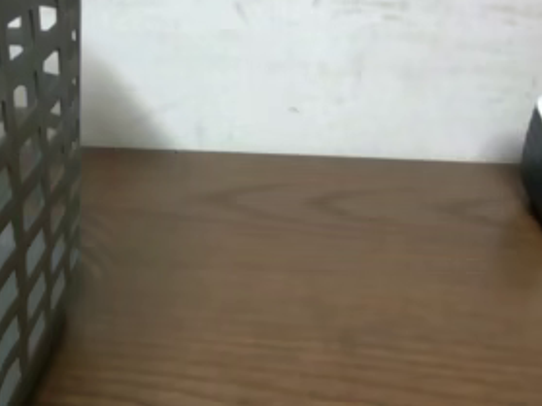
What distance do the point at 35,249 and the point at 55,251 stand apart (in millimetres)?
36

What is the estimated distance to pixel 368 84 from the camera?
0.591m

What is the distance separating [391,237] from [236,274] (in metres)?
0.131

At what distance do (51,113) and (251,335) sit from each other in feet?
0.584

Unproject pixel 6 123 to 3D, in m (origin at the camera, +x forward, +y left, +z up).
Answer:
(0.219, 0.093, 0.028)

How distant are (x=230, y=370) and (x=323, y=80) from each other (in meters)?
0.323

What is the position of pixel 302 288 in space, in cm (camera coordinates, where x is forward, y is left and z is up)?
(42.2, -2.0, -5.8)

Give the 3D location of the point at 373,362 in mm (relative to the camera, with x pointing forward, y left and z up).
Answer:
(361, -59, -92)

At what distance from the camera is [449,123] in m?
0.608

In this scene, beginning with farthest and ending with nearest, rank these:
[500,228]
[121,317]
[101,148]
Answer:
[101,148]
[500,228]
[121,317]

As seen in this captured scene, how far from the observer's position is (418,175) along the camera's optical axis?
590 mm

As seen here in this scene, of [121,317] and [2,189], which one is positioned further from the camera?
[121,317]

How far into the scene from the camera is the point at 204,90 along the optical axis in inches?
23.30

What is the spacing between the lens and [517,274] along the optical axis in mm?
450

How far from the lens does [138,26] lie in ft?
1.857

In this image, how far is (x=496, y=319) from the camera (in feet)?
1.318

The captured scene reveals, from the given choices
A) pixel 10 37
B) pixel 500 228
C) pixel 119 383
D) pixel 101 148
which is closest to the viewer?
pixel 10 37

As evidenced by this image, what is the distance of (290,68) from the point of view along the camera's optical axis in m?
0.584

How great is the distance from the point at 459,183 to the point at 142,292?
315 millimetres

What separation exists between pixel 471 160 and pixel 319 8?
207 mm

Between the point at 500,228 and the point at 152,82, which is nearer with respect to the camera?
the point at 500,228

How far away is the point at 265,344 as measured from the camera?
36.9cm

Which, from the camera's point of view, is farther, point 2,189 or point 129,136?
point 129,136
